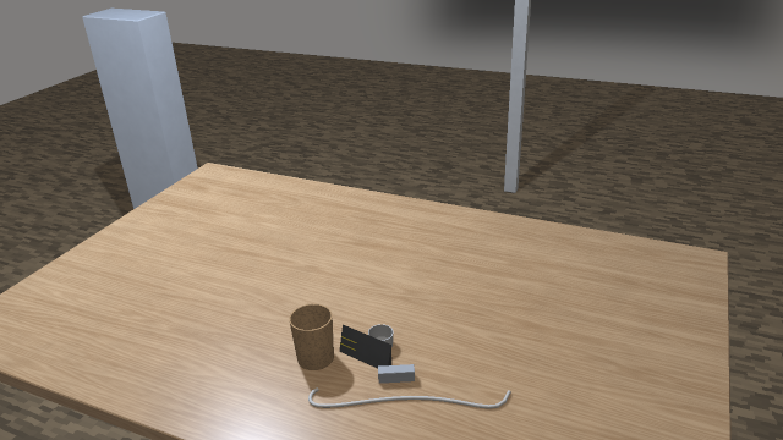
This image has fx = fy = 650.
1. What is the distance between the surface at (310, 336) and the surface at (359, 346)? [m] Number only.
0.098
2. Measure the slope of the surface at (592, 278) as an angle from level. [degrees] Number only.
0
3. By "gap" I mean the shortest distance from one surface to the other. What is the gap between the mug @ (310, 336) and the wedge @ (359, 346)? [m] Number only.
0.011
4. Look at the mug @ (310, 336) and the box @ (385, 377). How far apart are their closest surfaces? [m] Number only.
0.087
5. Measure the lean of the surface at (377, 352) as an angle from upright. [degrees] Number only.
18
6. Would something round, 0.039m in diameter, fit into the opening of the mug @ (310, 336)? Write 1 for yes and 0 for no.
1
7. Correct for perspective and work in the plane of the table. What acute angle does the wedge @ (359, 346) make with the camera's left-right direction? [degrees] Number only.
34
